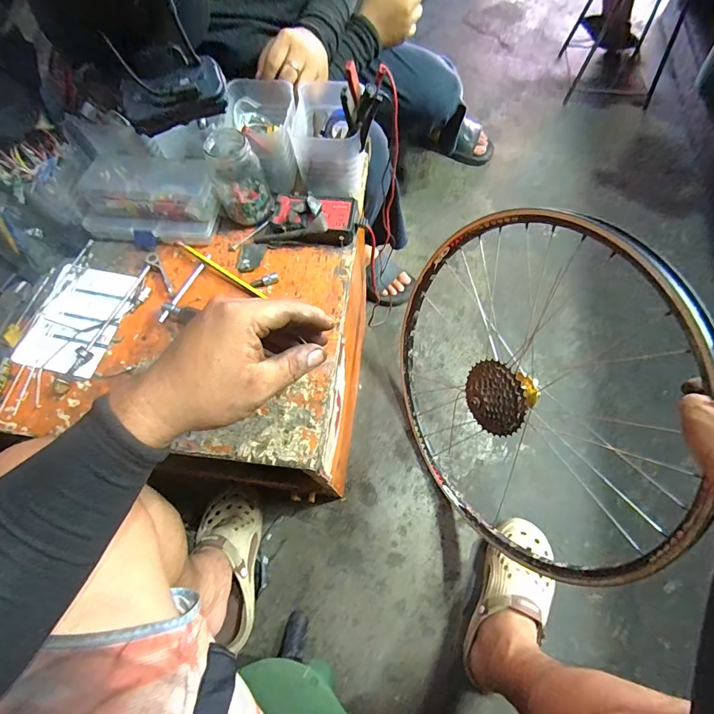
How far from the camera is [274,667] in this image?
0.48 m

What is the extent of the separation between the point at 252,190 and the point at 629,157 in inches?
49.38

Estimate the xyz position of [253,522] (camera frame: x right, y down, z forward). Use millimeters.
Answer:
(-206, 329, 792)

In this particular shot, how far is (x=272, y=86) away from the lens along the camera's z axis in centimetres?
53.1

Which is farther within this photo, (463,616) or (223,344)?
(463,616)

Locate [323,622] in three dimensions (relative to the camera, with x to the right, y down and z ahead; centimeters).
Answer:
(-6.5, 51.1, 76.7)

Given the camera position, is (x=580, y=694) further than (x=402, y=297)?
No

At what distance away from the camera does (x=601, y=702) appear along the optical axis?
1.267 ft

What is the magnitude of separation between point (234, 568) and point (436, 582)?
1.270ft

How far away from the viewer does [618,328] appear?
0.97 m

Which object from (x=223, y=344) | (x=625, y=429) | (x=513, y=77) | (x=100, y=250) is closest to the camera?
(x=223, y=344)

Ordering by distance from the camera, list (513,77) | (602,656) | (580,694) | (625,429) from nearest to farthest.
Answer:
1. (580,694)
2. (602,656)
3. (625,429)
4. (513,77)

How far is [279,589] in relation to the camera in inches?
31.34

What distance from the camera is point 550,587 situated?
73.6cm

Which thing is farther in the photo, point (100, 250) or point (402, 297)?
point (402, 297)

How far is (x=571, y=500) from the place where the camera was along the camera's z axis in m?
0.84

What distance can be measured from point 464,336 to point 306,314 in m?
0.74

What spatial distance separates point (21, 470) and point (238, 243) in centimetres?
34.9

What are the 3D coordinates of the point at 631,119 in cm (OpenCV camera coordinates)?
(85.6, -73.9, 124.4)

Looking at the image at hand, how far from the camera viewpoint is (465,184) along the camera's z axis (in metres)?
1.20

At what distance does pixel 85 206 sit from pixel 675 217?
4.553 ft

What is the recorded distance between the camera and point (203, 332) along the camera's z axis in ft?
0.92

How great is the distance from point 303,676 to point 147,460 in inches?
14.72
